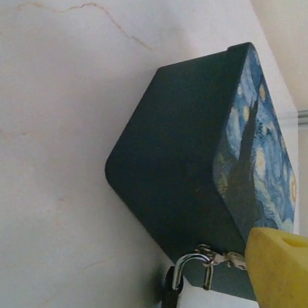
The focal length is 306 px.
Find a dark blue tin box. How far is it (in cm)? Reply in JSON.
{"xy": [183, 155], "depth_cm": 16.4}
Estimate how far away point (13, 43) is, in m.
0.155
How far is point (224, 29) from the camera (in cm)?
40.3
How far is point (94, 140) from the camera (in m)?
0.195
